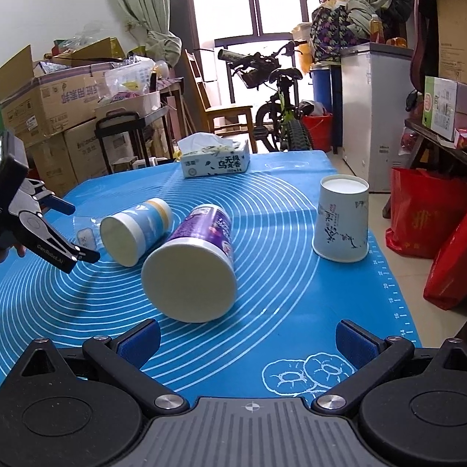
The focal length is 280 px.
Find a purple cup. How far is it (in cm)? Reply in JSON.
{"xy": [194, 265], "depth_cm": 20.9}
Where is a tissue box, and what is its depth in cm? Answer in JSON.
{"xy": [214, 160], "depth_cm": 51.3}
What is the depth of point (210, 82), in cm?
211.1
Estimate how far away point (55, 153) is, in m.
0.762
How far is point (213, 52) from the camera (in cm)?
216.9
